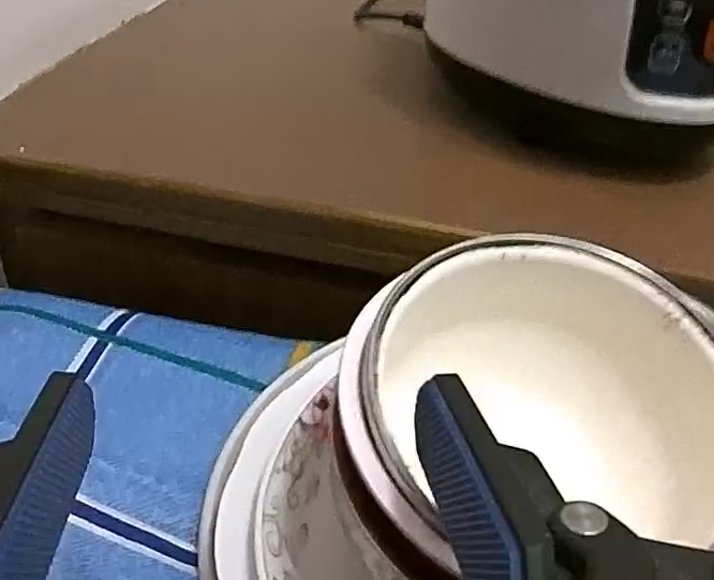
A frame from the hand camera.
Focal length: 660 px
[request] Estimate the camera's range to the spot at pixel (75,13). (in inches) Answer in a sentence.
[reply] Its depth is about 15.3 inches.
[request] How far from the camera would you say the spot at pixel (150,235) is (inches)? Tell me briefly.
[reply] 12.1 inches or so.
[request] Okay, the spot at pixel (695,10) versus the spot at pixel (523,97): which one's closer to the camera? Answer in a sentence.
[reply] The spot at pixel (695,10) is nearer the lens.
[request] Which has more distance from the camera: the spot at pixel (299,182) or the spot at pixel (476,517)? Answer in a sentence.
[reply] The farther one is the spot at pixel (299,182).
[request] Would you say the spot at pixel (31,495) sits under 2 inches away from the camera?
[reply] nope
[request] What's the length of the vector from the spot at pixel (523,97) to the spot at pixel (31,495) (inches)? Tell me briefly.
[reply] Approximately 11.6 inches.
